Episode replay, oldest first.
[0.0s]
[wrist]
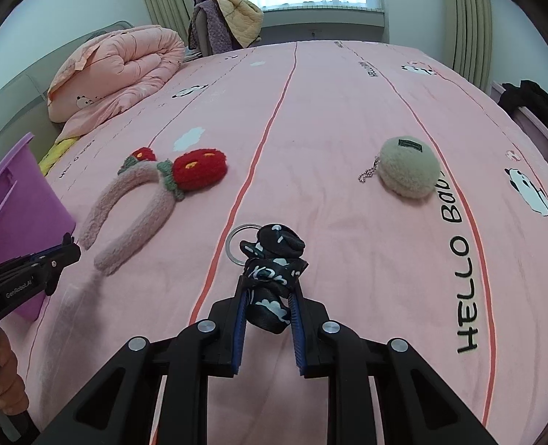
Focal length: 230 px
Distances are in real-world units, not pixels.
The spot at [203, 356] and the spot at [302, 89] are 49.9 cm apart.
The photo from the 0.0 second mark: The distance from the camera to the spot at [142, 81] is 76.7 cm.
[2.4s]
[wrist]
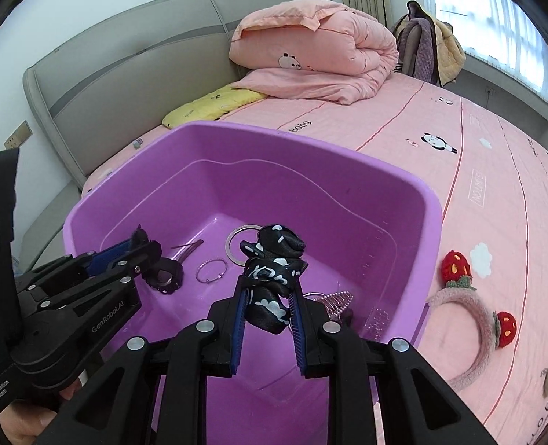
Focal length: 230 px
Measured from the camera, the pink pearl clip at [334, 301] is 27.2 cm away.
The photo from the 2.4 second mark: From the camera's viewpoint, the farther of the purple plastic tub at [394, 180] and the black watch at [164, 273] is the black watch.
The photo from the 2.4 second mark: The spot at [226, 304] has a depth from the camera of 9.1 cm.
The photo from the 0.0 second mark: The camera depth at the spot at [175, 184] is 23.6 cm.
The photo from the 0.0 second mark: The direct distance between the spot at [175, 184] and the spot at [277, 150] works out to 13.2 cm.
